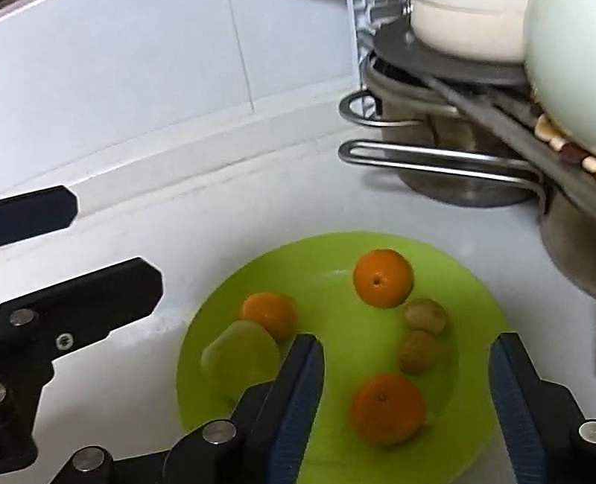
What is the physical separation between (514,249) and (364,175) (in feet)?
0.581

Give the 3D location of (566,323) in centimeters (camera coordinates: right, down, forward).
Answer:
(18.8, 6.1, 28.4)

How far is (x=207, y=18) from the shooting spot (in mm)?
431

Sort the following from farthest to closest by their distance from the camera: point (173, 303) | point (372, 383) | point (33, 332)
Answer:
point (173, 303)
point (372, 383)
point (33, 332)

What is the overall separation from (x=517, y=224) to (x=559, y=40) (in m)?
0.216

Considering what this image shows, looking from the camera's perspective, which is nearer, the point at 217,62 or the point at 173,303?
the point at 173,303

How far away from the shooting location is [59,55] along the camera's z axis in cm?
41.0

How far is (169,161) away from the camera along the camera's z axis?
1.652ft

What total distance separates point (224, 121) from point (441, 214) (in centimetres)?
26.5

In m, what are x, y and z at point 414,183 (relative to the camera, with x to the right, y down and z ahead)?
(0.109, -0.055, 0.418)

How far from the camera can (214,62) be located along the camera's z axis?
0.464m

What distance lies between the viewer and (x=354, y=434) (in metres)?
0.259

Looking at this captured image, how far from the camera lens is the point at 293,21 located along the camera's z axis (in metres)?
0.455

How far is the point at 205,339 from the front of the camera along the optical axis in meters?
0.323

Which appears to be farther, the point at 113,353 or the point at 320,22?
the point at 320,22

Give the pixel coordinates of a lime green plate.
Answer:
[460,290]

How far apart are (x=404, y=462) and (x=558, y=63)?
0.755 ft

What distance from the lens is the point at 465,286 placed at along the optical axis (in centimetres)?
30.6

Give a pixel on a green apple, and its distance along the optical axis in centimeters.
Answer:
(240,355), 27.0 centimeters
